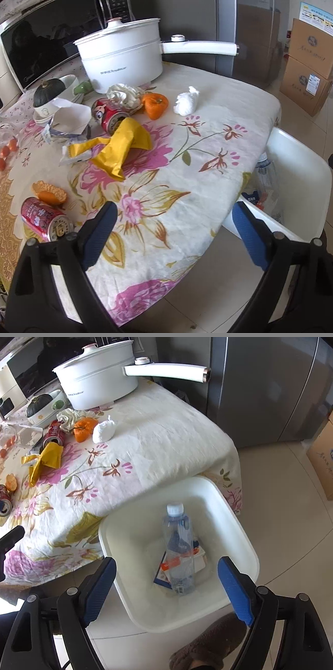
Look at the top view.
**Distance of the dark squash at column 49, row 95 relative to the red can at column 44, row 220? Reply in plain English.**
In the real scene, the red can at column 44, row 220 and the dark squash at column 49, row 95 are separated by 12.3 in, point to point.

**Work out how far the white tissue wad at column 186, row 104 is from the camera's viewpoint. Reply in plain English.**
Measured from the camera, the white tissue wad at column 186, row 104 is 10.3 in away.

**How far is the spot at column 199, row 42 to the white tissue wad at column 186, row 104? Reply in plain English.**
The actual distance between the spot at column 199, row 42 and the white tissue wad at column 186, row 104 is close to 8.5 in.

**I need to know which is nearer the camera, the spot at column 199, row 42 or the red can at column 44, row 220. Reply in plain English.**
Checking the spot at column 199, row 42 against the red can at column 44, row 220, the one with less depth is the red can at column 44, row 220.

**Need depth of the dark squash at column 49, row 95 from the camera. Reply in plain English.**
Looking through the camera, the dark squash at column 49, row 95 is about 11.1 in away.

